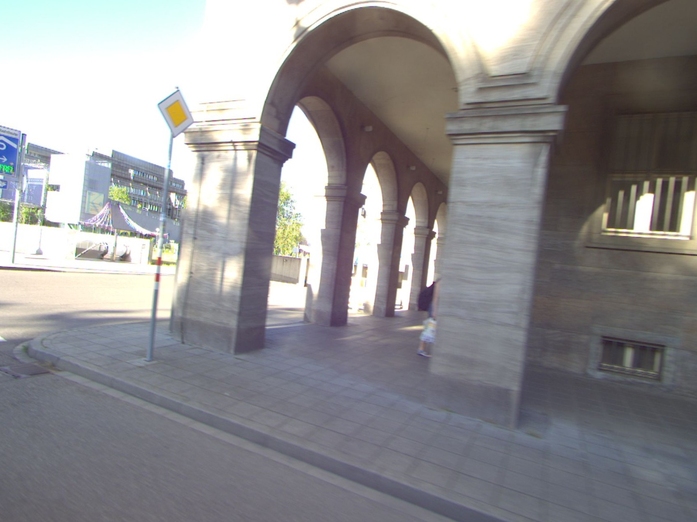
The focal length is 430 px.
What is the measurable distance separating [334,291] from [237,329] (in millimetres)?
4007

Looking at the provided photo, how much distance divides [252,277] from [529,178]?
3.70m

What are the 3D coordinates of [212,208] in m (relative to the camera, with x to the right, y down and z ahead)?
(-1.97, -0.73, 6.16)

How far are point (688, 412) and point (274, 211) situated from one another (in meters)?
6.12

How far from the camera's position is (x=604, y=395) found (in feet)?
20.1

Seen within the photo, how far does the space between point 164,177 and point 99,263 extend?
711 inches

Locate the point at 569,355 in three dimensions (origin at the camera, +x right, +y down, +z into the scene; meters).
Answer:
(3.61, 1.49, 7.23)

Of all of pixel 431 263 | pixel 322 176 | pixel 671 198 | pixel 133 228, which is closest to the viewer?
pixel 322 176

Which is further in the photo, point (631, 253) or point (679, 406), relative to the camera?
point (631, 253)

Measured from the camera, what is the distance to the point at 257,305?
6.21 metres

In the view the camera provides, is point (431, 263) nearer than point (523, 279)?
No

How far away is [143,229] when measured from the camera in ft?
230

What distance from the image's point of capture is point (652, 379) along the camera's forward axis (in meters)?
6.94

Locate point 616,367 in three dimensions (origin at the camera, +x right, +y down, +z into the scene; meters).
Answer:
(4.29, 1.66, 7.13)

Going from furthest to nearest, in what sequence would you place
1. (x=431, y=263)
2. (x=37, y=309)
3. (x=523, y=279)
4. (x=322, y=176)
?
1. (x=431, y=263)
2. (x=322, y=176)
3. (x=37, y=309)
4. (x=523, y=279)

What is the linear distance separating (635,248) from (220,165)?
642 centimetres

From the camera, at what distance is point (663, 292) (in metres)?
6.78

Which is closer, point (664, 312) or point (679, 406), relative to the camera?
point (679, 406)

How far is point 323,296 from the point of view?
9.71 metres

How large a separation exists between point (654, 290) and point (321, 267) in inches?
238

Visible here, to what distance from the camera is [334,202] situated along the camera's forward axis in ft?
32.0

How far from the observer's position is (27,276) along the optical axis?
1219 centimetres

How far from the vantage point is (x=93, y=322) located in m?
7.32
